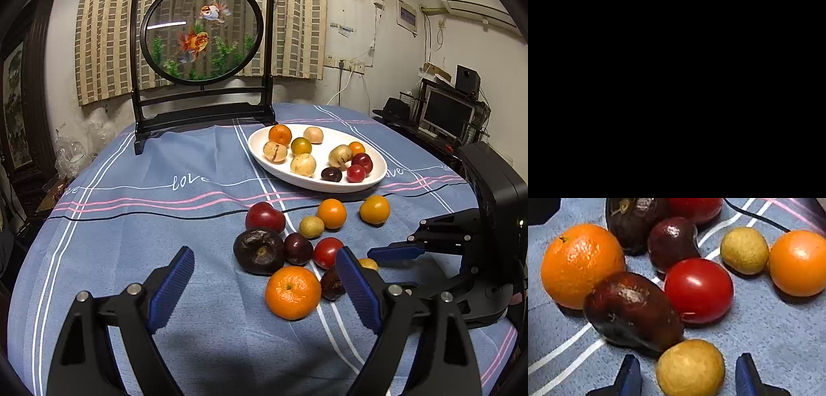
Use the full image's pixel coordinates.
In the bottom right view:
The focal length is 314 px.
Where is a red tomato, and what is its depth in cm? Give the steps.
Position in the image: (698, 291)
Opposite edges: (682, 260), (719, 319)
Size in pixels = sqrt((719 - 682)**2 + (319 - 260)**2) = 70 px
Actual size ~ 3.2 cm
Depth = focal length * actual size / size in pixels = 314 * 3.2 / 70 = 14.4 cm
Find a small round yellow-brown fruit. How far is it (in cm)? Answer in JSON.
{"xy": [690, 372], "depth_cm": 11.4}
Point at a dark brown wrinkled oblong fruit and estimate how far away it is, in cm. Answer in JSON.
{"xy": [633, 312], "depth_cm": 11.7}
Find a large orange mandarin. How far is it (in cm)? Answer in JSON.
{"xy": [582, 266], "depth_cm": 13.5}
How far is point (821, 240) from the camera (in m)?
0.15
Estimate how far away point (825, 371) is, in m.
0.13
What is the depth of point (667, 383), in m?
0.12
